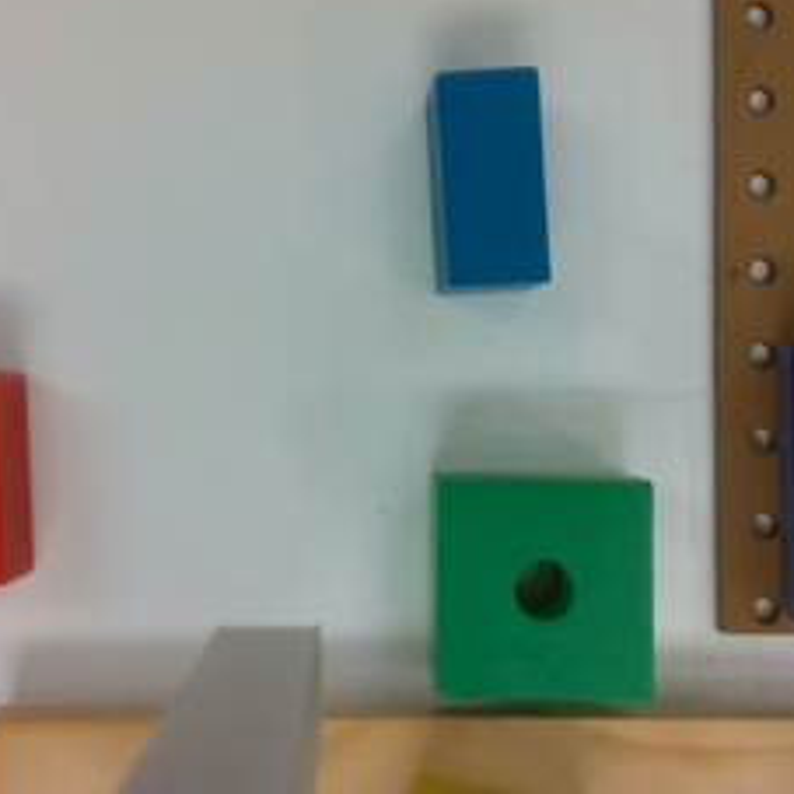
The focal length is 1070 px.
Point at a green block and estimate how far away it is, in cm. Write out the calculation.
Location: (543, 557)
Endpoints: (545, 480), (545, 697)
Size in the image = 697 - 480 = 217 px
Physical size ≈ 5.9 cm
Distance from the camera = focal length × physical size / size in the image = 1070 × 5.9 / 217 = 29.1 cm
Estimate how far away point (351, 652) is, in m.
0.323
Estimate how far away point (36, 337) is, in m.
0.324
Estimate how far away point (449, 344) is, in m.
0.324
